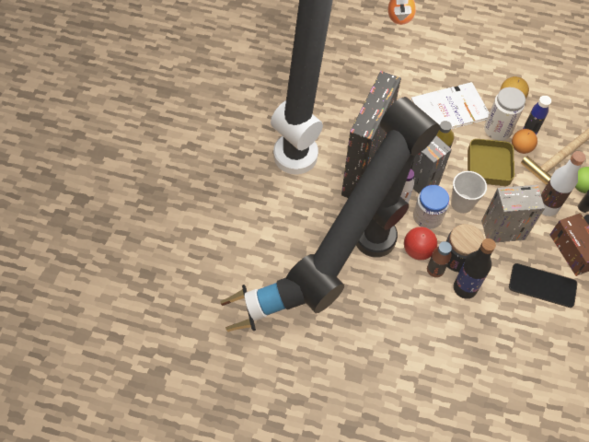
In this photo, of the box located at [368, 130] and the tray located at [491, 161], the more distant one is the tray.
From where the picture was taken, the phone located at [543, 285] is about 1.78 metres away.
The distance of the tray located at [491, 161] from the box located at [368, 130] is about 0.47 metres.
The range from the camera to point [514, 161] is 1.96 metres.
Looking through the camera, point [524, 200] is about 1.71 metres away.
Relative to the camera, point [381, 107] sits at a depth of 1.69 metres.
